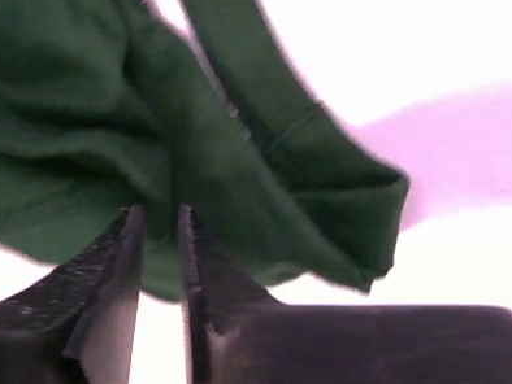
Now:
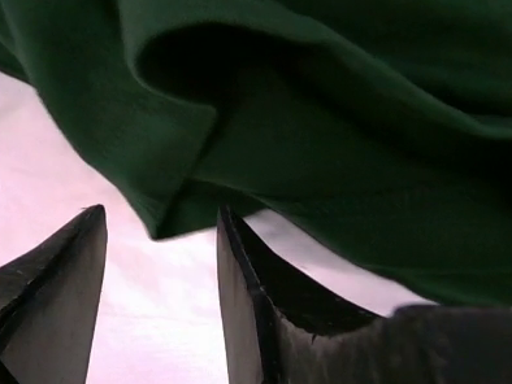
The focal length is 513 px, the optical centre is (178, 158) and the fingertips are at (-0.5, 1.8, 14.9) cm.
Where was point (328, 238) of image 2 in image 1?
[29, 248]
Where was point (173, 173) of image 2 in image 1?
out of view
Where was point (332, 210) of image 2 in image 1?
[7, 224]
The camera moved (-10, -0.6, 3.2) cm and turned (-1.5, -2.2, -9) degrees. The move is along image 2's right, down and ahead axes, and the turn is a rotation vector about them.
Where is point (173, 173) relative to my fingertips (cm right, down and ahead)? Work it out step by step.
Same point in image 1: out of view, so can't triangulate
Estimated depth ~ 15.2 cm
Right of the camera = (x - centre x) * depth / focal length = (173 - 178) * 15.2 / 513 = -0.1 cm
Down from the camera = (y - centre y) * depth / focal length = (173 - 158) * 15.2 / 513 = 0.4 cm
Offset = (right, down, depth) - fingertips = (-0.1, 0.4, 15.2) - (-0.5, 1.8, 14.9) = (0.4, -1.4, 0.3) cm
Between the fingers? maybe
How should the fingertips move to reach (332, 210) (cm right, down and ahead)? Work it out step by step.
Same point in image 1: (7, 224)
Lens distortion: small
With the camera's turn undone = (7, 224) rotated by (1.5, 2.2, 9) degrees = (22, 184)
Parallax in x = 22 - 332 = -310 px
Pixels from centre = 22 - 178 = -156 px
Depth = (focal length * move right - pixels from centre * move ahead) / parallax = (513 * (-10) - (-156) * 3.2) / (-310) = (-5130 - (-499.2)) / (-310) = -4630.8 / (-310) = 14.9 cm
Right of the camera = (x - centre x) * depth / focal length = (332 - 178) * 14.9 / 513 = 4.5 cm
Down from the camera = (y - centre y) * depth / focal length = (210 - 158) * 14.9 / 513 = 1.5 cm
Offset = (right, down, depth) - fingertips = (4.5, 1.5, 14.9) - (-0.5, 1.8, 14.9) = (5.0, -0.3, 0.0) cm
Between the fingers? no
